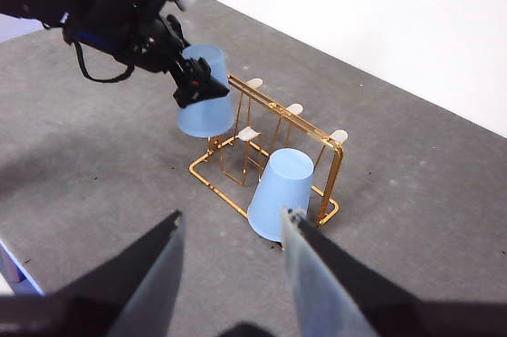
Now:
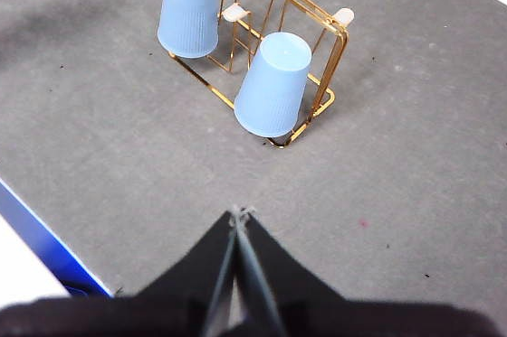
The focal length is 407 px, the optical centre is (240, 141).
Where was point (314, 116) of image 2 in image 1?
[320, 223]
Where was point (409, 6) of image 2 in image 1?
[399, 130]
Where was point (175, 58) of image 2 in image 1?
[193, 171]
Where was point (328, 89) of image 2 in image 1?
[331, 200]
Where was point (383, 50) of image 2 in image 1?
[378, 166]
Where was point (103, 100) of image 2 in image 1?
[128, 207]
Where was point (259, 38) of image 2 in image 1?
[268, 156]
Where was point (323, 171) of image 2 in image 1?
hidden
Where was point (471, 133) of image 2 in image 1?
[467, 241]
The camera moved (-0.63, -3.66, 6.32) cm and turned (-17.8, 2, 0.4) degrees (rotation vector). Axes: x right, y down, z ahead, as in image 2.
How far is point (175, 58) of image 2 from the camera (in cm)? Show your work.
Same point in image 1: (193, 171)
Lens distortion: small
Corrected for the turn = (193, 171) rotated by (17.8, -2, -0.4) degrees = (177, 43)
Parallax in y = 43 - 58 = -15 px
Pixels from centre = 43 - 141 = -98 px
Depth = (focal length * move down - pixels from centre * move ahead) / parallax = (407 * (-3.66) - (-98) * 6.32) / (-15) = (-1489.62 - (-619.36)) / (-15) = -870.26 / (-15) = 58.0 cm
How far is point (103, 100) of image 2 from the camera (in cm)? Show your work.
Same point in image 1: (128, 207)
Lens distortion: small
Corrected for the turn = (128, 207) rotated by (17.8, -2, -0.4) degrees = (113, 80)
Parallax in y = 80 - 100 = -20 px
Pixels from centre = 80 - 141 = -61 px
Depth = (focal length * move down - pixels from centre * move ahead) / parallax = (407 * (-3.66) - (-61) * 6.32) / (-20) = (-1489.62 - (-385.52)) / (-20) = -1104.1 / (-20) = 55.2 cm
